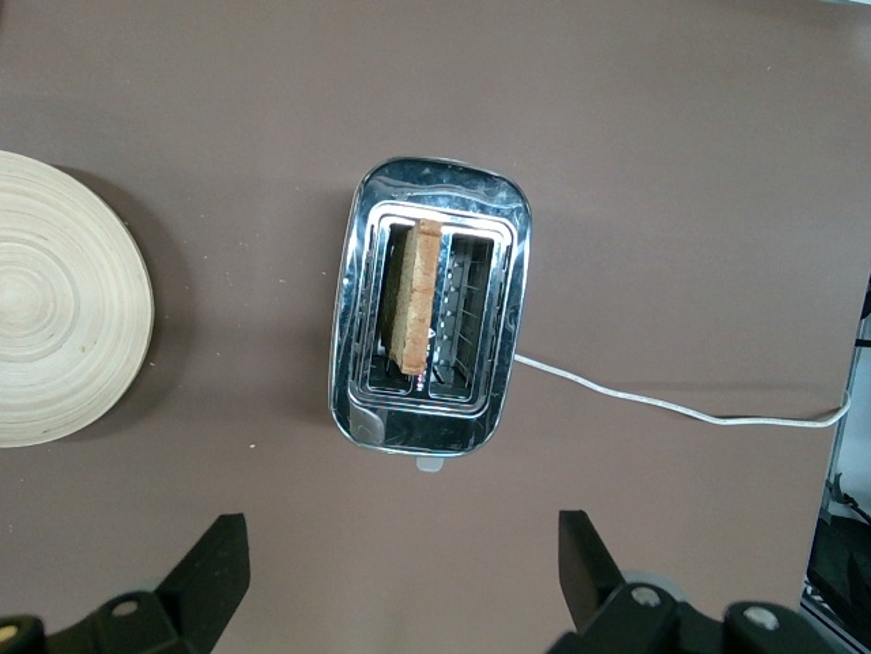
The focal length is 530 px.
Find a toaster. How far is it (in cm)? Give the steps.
Pixel: (432, 429)
Edges: (405, 454), (450, 160)
Size in the image = √((450 − 405)² + (454 − 160)²) = 297 px
Actual size ≈ 24.7 cm
Distance from the camera = focal length × actual size ÷ size in the image = 530 × 24.7 ÷ 297 = 44.1 cm
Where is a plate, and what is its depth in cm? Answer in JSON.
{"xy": [55, 334], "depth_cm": 56.5}
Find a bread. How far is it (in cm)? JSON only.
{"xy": [413, 305], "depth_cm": 39.2}
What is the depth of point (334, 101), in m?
0.577
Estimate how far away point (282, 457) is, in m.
0.615
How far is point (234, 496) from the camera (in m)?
0.614
